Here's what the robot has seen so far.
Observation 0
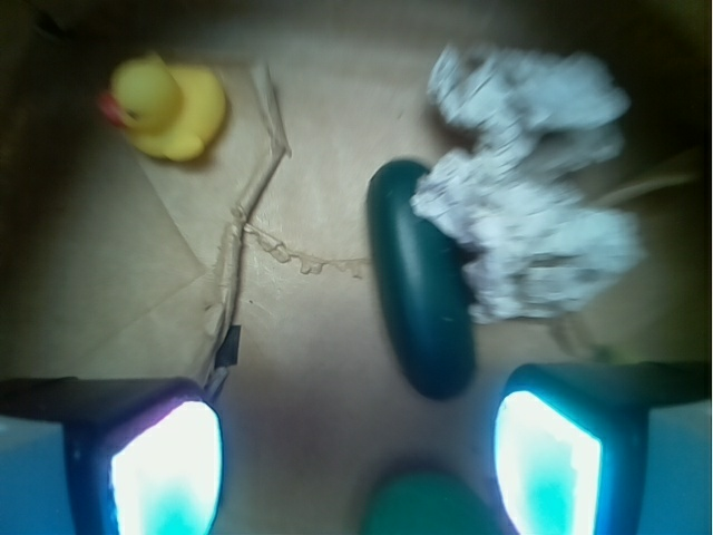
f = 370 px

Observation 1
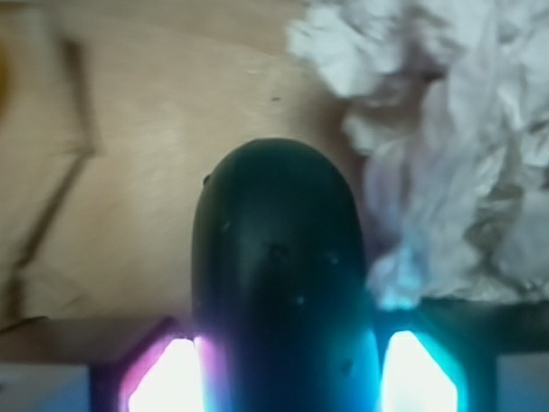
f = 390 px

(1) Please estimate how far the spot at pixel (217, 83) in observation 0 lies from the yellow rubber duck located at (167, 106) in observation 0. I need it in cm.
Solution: 1.9 centimeters
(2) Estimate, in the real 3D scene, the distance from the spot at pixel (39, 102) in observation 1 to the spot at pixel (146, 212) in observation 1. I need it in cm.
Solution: 3.3 centimeters
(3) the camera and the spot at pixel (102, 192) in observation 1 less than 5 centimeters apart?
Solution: No
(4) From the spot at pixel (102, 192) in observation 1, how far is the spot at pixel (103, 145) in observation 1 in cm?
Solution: 1.0 centimeters
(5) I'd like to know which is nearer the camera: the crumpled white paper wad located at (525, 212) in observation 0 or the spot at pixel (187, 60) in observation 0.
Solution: The crumpled white paper wad located at (525, 212) in observation 0
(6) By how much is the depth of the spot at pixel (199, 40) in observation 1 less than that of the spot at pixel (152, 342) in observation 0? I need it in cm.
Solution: 4.2 centimeters
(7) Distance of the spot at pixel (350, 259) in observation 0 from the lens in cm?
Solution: 12.1 centimeters
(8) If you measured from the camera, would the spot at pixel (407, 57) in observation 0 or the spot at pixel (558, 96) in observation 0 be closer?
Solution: The spot at pixel (558, 96) in observation 0
